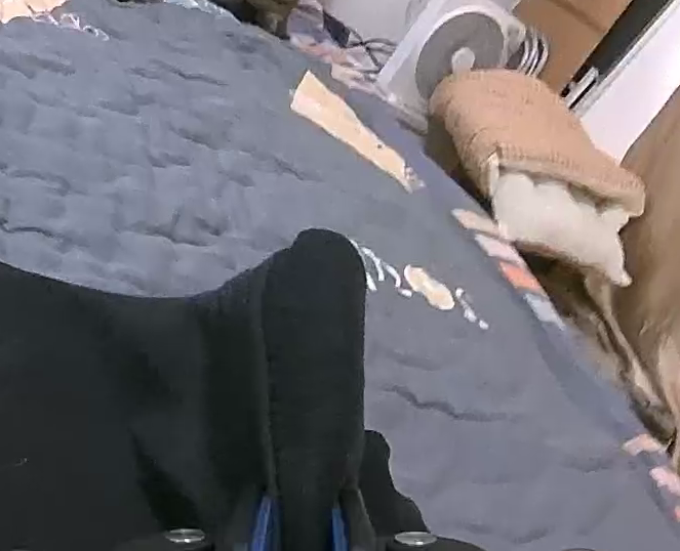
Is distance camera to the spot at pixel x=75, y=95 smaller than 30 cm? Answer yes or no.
No.
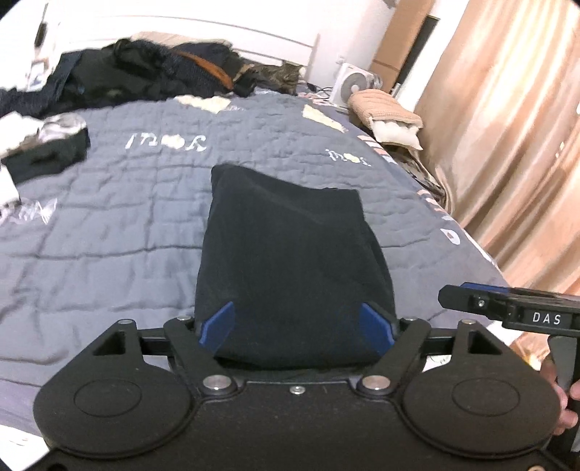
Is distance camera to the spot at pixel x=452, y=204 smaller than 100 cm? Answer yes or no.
No.
